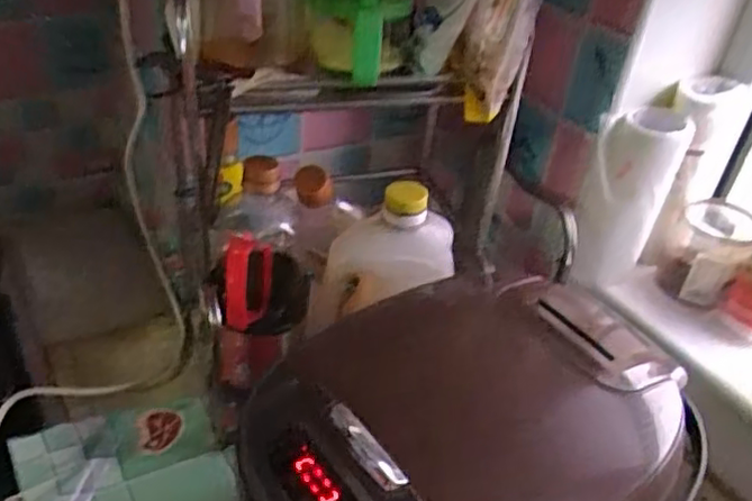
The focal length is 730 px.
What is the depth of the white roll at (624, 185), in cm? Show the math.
Endpoints: (658, 106), (579, 283)
Real span ≈ 20.6 cm
Apparent span = √((658 − 579)² + (283 − 106)²) = 194 px
Depth = focal length × real span ÷ apparent span = 730 × 20.6 ÷ 194 = 77.5 cm
